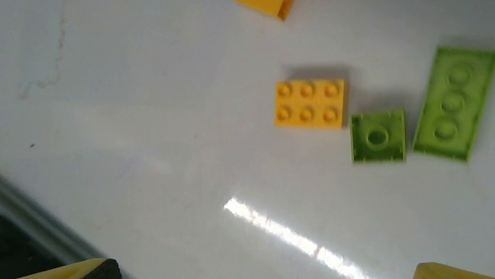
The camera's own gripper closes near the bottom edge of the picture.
Is the orange brick left or right of the gripper, and by how much?
(A) left by 30 mm
(B) right by 30 mm

(B)

I want to know how far the orange brick is from the camera.
(A) 641 mm
(B) 310 mm
(C) 216 mm
(D) 446 mm

(C)

Tell me whether the orange brick is above or below the gripper axis in the wrist view, and how far.

up by 9 mm

